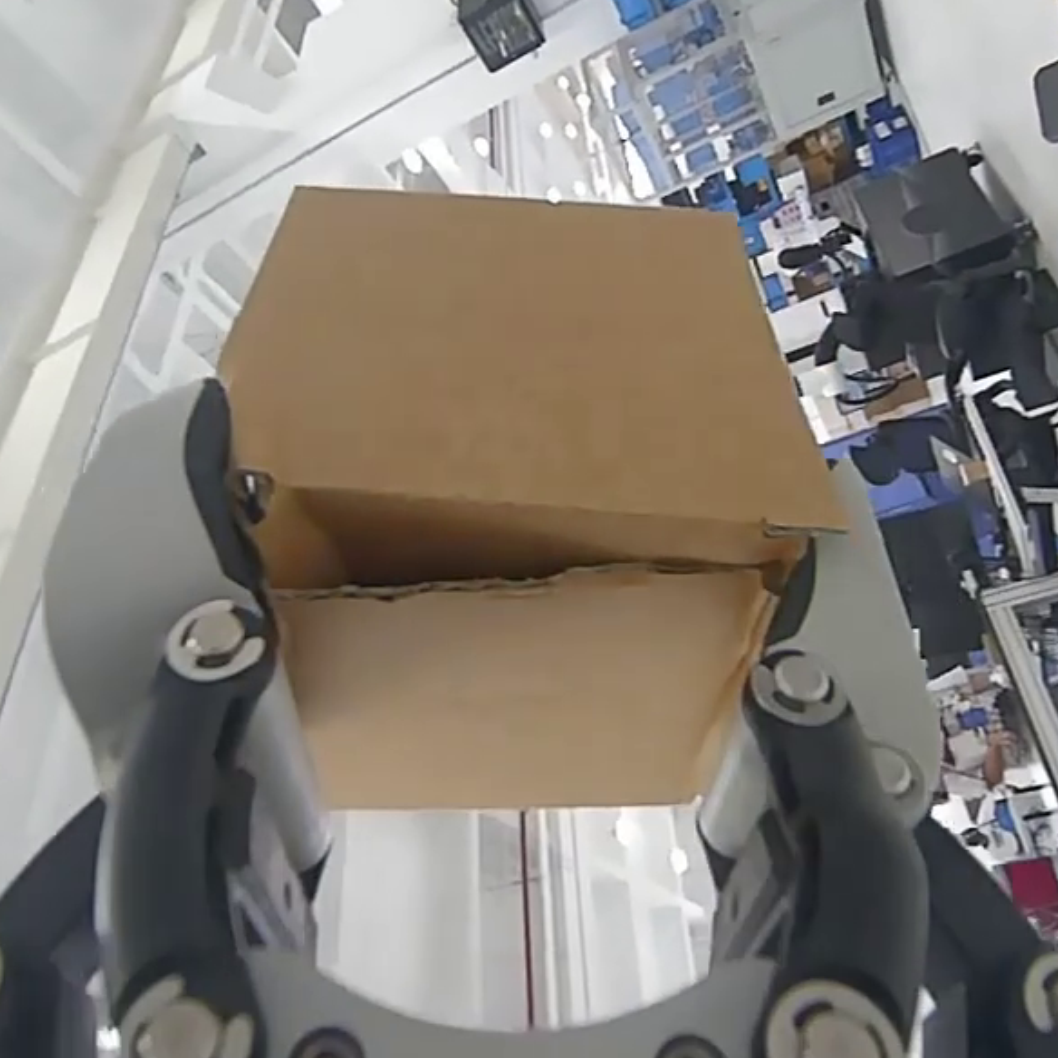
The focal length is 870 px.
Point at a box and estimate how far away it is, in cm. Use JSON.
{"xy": [538, 455], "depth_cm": 10.9}
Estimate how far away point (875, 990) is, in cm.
6.7
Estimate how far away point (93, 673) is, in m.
0.086
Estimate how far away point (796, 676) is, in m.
0.089
